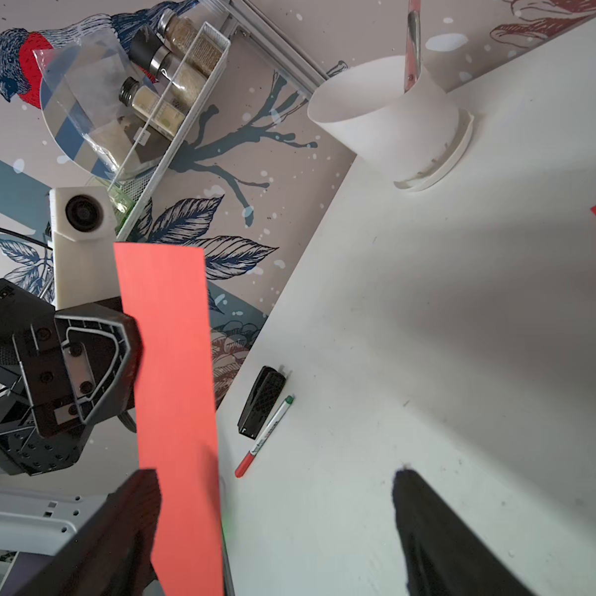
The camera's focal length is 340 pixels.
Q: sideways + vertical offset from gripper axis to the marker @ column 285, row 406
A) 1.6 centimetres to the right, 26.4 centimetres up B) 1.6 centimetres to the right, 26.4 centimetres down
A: B
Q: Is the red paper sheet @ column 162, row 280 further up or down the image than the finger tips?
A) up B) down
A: A
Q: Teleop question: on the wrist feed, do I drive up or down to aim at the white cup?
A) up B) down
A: A
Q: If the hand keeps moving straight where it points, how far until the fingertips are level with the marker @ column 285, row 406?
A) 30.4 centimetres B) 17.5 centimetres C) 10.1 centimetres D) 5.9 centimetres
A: A
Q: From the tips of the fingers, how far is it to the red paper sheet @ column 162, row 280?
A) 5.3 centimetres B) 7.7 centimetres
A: B
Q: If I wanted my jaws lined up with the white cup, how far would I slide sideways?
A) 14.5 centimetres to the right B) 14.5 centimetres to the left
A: A
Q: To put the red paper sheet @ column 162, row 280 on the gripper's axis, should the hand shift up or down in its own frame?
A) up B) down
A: A
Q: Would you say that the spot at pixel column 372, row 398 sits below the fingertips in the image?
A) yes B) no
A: B
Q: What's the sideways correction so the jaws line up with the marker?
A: 1.6 centimetres to the right.
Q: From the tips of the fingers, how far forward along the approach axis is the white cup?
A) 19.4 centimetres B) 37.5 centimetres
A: B
